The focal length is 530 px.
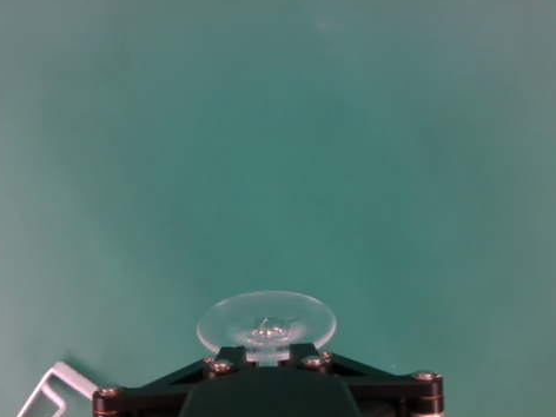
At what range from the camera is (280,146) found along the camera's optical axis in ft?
1.334

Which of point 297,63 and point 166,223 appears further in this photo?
point 166,223

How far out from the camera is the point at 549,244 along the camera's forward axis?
40.4 centimetres

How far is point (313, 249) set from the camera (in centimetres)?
41.8

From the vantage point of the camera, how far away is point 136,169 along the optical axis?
0.418m

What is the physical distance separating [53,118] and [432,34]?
0.961 feet

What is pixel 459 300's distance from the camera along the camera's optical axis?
0.415 m

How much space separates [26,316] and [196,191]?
0.181 metres

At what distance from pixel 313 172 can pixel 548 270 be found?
0.631 feet

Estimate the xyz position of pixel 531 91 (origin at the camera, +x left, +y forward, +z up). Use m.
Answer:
(-0.182, 0.387, 0.084)

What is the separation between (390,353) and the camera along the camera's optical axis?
425 millimetres

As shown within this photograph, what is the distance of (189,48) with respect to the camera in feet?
1.310

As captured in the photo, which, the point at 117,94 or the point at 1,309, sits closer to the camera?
the point at 117,94

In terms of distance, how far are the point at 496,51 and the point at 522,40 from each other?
0.019 m

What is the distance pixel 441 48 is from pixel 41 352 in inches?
15.76

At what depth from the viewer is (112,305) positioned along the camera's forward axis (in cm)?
43.7

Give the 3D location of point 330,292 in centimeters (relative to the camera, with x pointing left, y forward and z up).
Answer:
(-4.2, 42.2, -6.7)

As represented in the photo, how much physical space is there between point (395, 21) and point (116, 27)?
206 millimetres

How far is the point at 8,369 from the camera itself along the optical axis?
0.453 m

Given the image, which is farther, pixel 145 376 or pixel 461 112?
pixel 145 376

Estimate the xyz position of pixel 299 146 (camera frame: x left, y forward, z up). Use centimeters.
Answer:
(-1.7, 40.6, 4.7)
